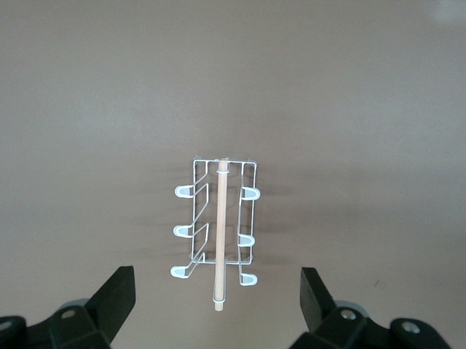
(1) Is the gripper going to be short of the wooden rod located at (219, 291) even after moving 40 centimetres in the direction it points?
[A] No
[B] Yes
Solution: A
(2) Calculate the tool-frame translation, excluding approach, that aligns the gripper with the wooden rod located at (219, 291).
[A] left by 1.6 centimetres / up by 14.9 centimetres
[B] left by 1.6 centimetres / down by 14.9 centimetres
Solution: B
